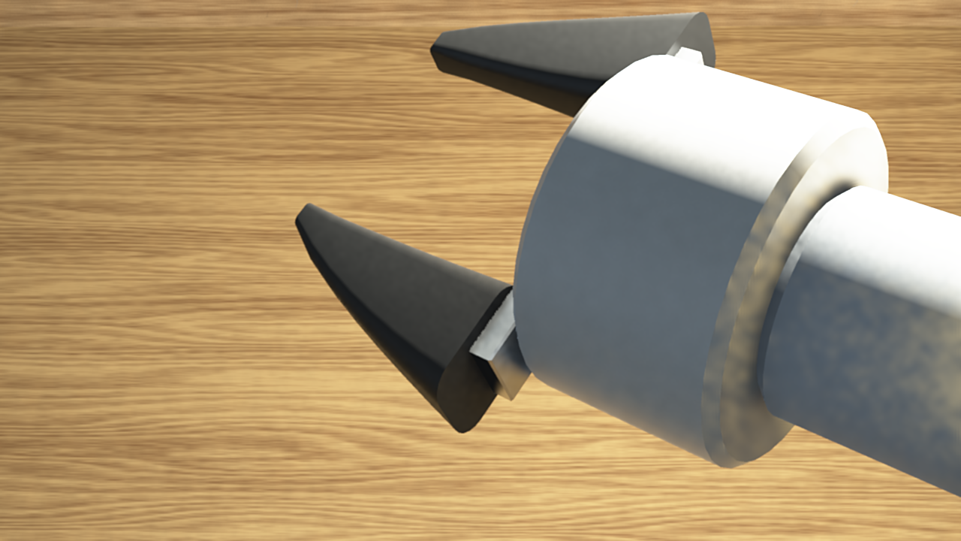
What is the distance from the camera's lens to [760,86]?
0.265m

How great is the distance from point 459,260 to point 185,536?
8.95 inches

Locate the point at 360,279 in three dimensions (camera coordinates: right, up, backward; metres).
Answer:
(-0.028, -0.002, -0.297)

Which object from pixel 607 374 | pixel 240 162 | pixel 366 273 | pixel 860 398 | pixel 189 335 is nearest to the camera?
pixel 860 398

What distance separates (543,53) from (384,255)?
0.066 meters

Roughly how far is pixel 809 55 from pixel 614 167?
660 millimetres

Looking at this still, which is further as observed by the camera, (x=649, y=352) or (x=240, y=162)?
(x=240, y=162)

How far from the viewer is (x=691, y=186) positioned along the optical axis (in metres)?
0.243

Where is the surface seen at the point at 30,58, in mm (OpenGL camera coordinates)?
(-309, 146, -883)

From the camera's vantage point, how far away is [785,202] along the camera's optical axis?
23.8cm

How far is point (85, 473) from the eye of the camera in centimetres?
69.3

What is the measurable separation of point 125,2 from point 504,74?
24.65 inches

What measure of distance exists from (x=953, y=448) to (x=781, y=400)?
0.114 feet

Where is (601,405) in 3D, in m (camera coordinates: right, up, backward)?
(0.026, -0.029, -0.273)

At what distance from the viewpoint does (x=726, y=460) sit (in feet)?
0.867

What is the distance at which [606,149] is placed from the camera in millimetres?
254

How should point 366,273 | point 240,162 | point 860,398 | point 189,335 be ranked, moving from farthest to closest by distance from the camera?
1. point 240,162
2. point 189,335
3. point 366,273
4. point 860,398

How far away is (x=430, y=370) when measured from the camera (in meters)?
0.272

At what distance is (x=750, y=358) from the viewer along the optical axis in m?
0.251

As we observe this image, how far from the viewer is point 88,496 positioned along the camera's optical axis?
2.246 feet

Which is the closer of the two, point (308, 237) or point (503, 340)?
point (503, 340)

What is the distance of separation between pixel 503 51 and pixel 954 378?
146 mm
